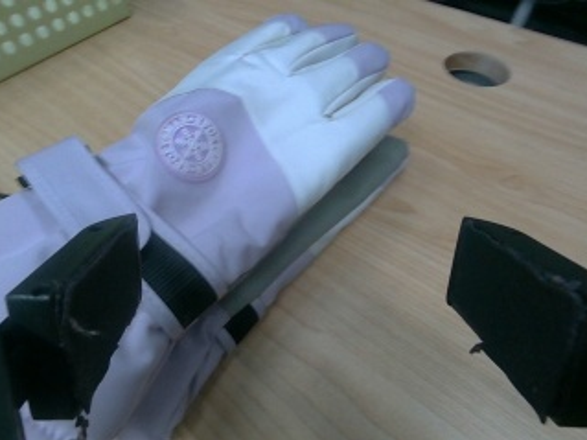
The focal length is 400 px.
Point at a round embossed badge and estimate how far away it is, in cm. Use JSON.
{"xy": [192, 146], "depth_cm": 16.2}
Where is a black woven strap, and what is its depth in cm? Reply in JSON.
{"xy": [172, 277], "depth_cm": 13.6}
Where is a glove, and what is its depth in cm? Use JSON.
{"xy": [234, 175], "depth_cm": 16.6}
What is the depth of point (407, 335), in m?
0.19
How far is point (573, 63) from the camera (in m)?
0.32
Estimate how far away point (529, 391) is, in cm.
7.2
